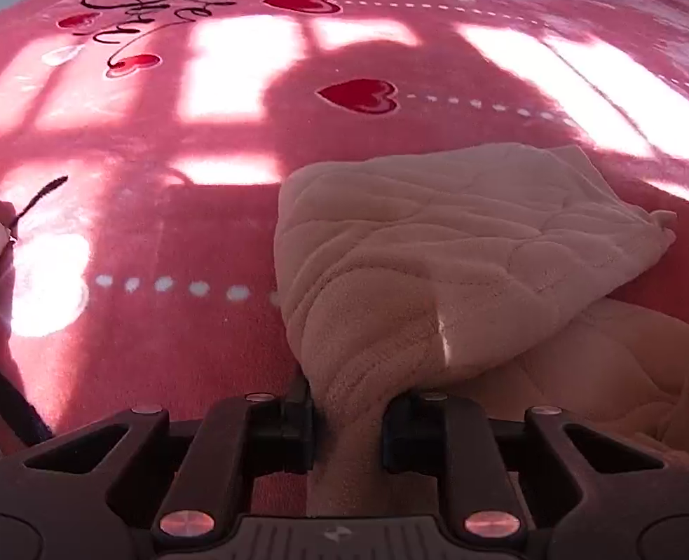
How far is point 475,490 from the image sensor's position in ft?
0.23

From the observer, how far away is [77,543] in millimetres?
54

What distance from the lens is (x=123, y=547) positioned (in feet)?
0.18

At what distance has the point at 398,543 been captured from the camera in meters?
0.06
